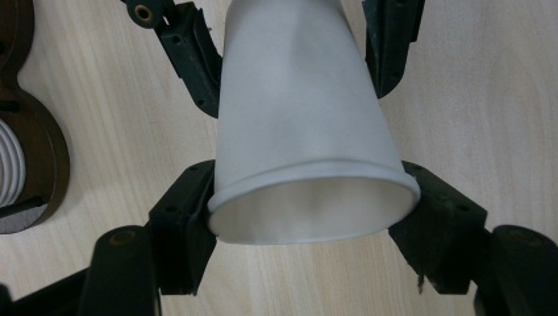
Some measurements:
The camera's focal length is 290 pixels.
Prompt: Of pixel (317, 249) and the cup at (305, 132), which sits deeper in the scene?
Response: Pixel (317, 249).

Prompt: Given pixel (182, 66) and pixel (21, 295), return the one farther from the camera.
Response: Pixel (21, 295).

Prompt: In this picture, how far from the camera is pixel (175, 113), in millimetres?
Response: About 185 millimetres.

